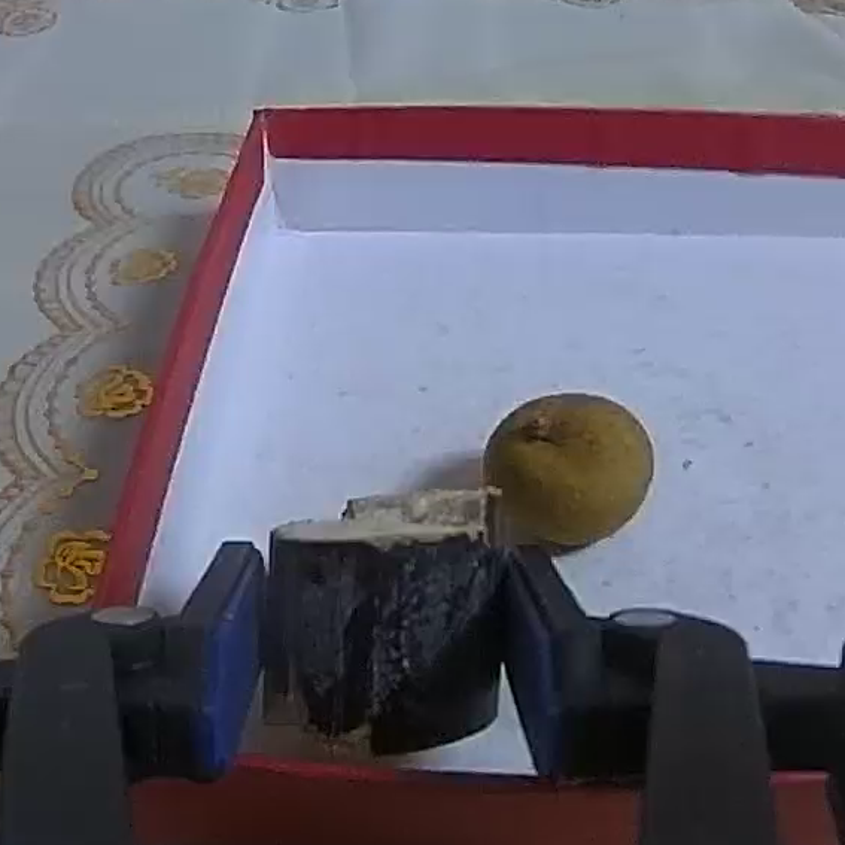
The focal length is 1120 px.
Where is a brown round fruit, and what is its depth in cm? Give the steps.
Position in the image: (571, 456)
Endpoints: (532, 399), (610, 534)
Apparent size = sqrt((610 - 532)**2 + (534 - 399)**2) = 156 px
True size ~ 2.7 cm
Distance = focal length * true size / apparent size = 1120 * 2.7 / 156 = 19.4 cm
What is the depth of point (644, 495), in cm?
19.0
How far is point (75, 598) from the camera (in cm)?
18.7
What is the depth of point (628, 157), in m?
0.277
